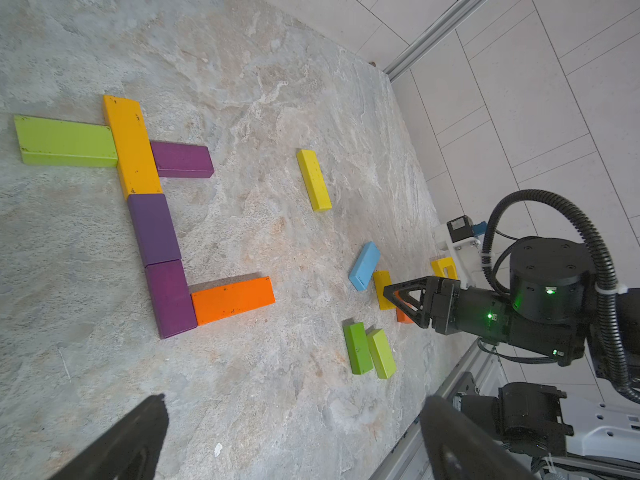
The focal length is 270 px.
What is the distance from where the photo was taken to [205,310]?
0.229 meters

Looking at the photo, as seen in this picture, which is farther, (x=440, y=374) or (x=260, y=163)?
(x=440, y=374)

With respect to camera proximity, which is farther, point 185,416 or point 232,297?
point 232,297

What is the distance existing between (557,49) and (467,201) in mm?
314

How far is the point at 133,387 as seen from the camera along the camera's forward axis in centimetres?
18.7

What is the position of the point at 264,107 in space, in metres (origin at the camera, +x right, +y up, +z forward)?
(-0.081, 0.176, 0.384)

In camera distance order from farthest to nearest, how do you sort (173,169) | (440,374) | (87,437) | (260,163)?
(440,374) > (260,163) > (173,169) > (87,437)

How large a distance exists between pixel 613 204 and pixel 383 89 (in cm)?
52.7

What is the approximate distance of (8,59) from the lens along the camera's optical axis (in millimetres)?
195

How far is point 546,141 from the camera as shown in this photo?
63.3 centimetres

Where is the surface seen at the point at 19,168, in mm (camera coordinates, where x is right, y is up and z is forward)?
(-220, 50, 180)

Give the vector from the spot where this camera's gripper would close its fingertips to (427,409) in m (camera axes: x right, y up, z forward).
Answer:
(0.044, 0.002, -0.002)

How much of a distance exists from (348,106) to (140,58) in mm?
385

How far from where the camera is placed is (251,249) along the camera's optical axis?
29.7 cm

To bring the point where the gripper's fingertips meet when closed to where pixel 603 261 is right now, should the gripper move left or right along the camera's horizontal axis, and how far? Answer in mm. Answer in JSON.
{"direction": "right", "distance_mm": 257}

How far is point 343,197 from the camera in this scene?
0.454m

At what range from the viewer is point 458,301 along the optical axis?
37.1 cm

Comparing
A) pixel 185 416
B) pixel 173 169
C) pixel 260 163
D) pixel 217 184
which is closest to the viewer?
pixel 185 416

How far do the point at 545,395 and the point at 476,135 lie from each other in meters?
0.537

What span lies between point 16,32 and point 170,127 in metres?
0.123

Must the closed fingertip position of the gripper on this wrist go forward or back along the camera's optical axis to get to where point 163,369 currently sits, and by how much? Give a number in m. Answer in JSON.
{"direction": "forward", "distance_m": 0.111}

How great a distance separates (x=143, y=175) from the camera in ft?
0.739

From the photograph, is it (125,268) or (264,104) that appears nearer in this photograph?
(125,268)

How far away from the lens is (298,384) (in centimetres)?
28.7

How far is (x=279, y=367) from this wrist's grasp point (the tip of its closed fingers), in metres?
0.201

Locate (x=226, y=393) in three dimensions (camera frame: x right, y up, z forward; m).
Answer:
(-0.086, -0.130, 0.232)

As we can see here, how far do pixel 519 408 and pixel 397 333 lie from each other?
0.202 metres
